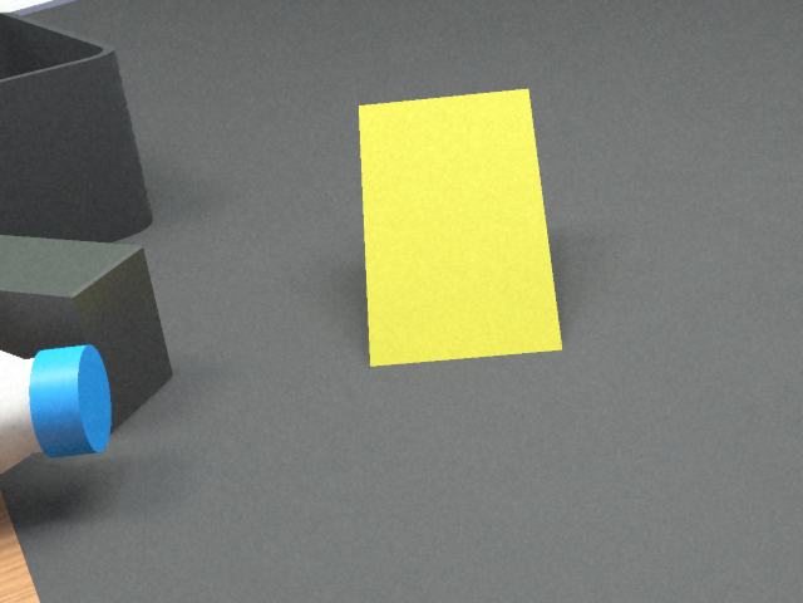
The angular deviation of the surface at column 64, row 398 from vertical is 33°.
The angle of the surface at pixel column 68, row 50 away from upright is 0°.
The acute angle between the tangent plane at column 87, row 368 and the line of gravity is 0°.
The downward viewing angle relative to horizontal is 26°.
